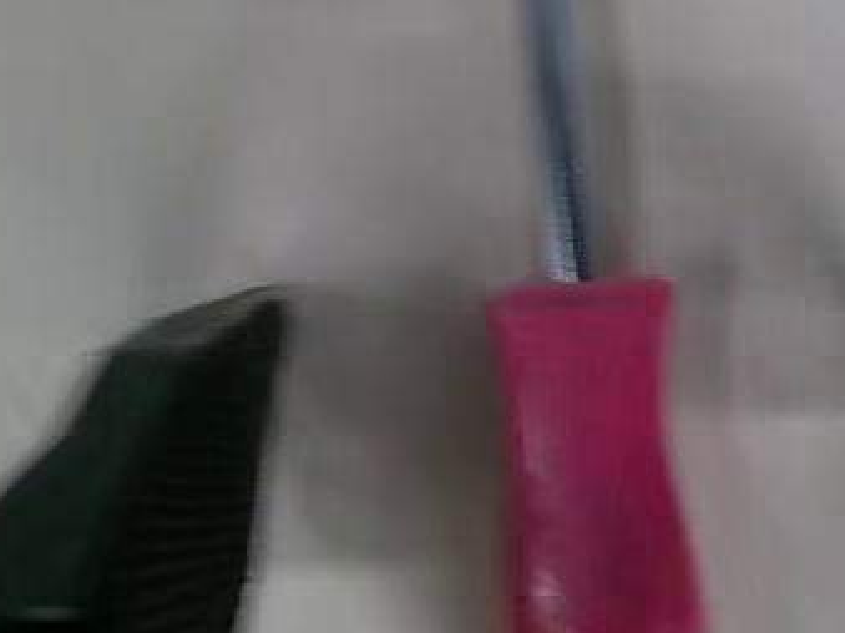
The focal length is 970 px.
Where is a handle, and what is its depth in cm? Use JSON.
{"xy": [604, 609], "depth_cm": 8.7}
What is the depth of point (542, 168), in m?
0.100
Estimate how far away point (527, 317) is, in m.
0.089
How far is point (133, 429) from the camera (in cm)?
6.7
